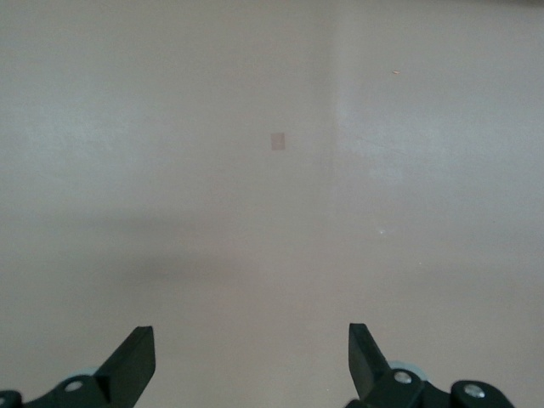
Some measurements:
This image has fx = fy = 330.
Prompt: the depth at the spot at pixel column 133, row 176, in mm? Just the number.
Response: 579

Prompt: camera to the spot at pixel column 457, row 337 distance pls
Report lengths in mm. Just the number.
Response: 614

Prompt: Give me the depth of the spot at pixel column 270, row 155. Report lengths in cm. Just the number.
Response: 57.6

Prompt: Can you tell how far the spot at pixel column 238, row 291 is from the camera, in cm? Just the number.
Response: 60.3

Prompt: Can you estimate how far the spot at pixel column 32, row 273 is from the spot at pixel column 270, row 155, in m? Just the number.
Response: 0.483

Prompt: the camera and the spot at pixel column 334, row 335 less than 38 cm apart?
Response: no

